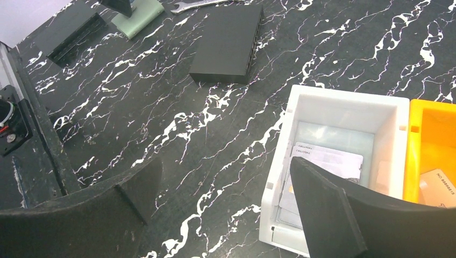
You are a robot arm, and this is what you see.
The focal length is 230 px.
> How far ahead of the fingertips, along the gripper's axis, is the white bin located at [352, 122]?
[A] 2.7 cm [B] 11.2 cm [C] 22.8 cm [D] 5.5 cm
B
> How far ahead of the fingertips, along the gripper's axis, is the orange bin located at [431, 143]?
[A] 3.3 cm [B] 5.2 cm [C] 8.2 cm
C
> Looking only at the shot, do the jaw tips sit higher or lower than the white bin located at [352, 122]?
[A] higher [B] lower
B
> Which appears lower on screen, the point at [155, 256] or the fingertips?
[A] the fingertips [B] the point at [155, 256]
B
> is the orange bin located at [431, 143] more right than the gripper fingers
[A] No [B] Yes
B
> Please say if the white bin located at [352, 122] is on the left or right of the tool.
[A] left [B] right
B
